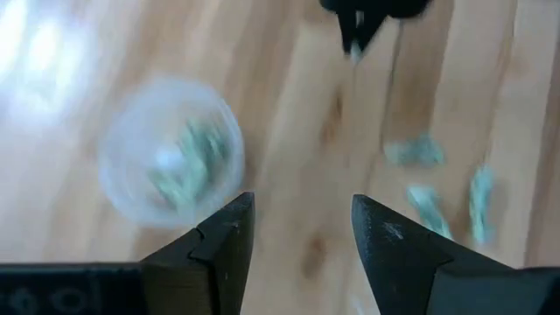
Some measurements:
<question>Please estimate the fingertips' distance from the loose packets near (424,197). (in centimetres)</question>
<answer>16.2 centimetres</answer>
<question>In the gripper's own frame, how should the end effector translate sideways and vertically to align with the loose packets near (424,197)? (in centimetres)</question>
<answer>10.6 centimetres to the right / 5.2 centimetres down</answer>
